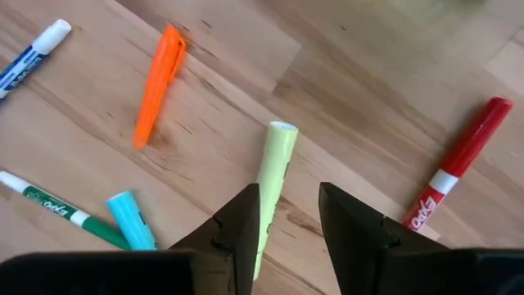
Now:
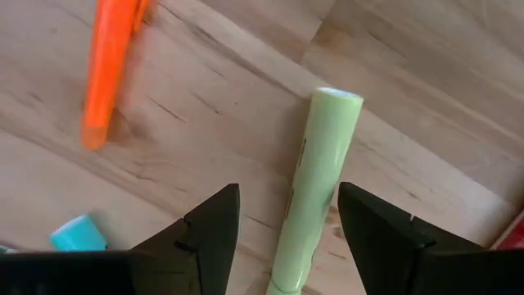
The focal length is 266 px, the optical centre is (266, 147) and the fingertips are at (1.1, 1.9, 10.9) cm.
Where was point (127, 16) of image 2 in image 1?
[166, 74]
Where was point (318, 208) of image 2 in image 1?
[270, 196]
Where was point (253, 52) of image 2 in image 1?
[236, 97]
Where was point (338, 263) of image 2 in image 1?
[289, 240]
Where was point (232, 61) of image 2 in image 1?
[224, 102]
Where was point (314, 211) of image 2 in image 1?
[270, 199]
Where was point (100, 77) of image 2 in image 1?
[148, 106]
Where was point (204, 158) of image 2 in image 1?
[204, 159]
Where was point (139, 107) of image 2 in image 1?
[168, 125]
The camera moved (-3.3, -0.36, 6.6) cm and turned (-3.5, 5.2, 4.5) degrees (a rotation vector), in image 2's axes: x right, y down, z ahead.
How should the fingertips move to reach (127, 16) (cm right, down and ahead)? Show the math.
Same point in image 1: (166, 74)
Lens distortion: small
Corrected for the turn = (166, 74) rotated by (3.5, -5.2, -4.5) degrees = (129, 62)
Parallax in y = 62 - 16 = 46 px
Pixels from centre = 62 - 147 = -85 px
Depth = (focal length · move down - pixels from centre · move ahead) / parallax = (266 · (-0.36) - (-85) · 6.6) / 46 = (-95.76 - (-561)) / 46 = 465.24 / 46 = 10.1 cm
Right of the camera = (x - centre x) · depth / focal length = (127 - 266) · 10.1 / 266 = -5.3 cm
Down from the camera = (y - centre y) · depth / focal length = (16 - 147) · 10.1 / 266 = -5.0 cm
Offset = (right, down, depth) - fingertips = (-5.3, -5.0, 10.1) - (1.1, 1.9, 10.9) = (-6.4, -6.9, -0.8) cm
Between the fingers? no
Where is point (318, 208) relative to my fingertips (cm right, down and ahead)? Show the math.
Same point in image 1: (270, 196)
Lens distortion: small
Corrected for the turn = (270, 196) rotated by (3.5, -5.2, -4.5) degrees = (249, 180)
Parallax in x = 249 - 318 = -69 px
Pixels from centre = 249 - 266 = -17 px
Depth = (focal length · move right - pixels from centre · move ahead) / parallax = (266 · (-3.3) - (-17) · 6.6) / (-69) = (-877.8 - (-112.2)) / (-69) = -765.6 / (-69) = 11.1 cm
Right of the camera = (x - centre x) · depth / focal length = (318 - 266) · 11.1 / 266 = 2.2 cm
Down from the camera = (y - centre y) · depth / focal length = (208 - 147) · 11.1 / 266 = 2.5 cm
Offset = (right, down, depth) - fingertips = (2.2, 2.5, 11.1) - (1.1, 1.9, 10.9) = (1.1, 0.6, 0.2) cm
Between the fingers? yes
